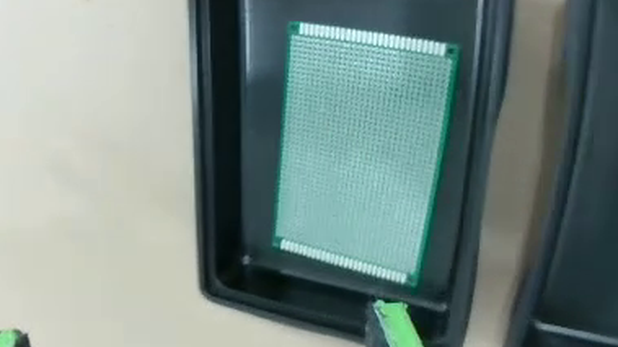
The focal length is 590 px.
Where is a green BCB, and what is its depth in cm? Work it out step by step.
Position in the image: (369, 150)
Edges: (281, 143), (441, 166)
Size in the image = sqrt((441 - 281)^2 + (166 - 143)^2) = 162 px
Actual size ≈ 7.9 cm
Distance from the camera = focal length * actual size / size in the image = 590 * 7.9 / 162 = 28.8 cm
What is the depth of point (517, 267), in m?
0.25
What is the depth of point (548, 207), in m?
0.21
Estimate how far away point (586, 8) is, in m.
0.18
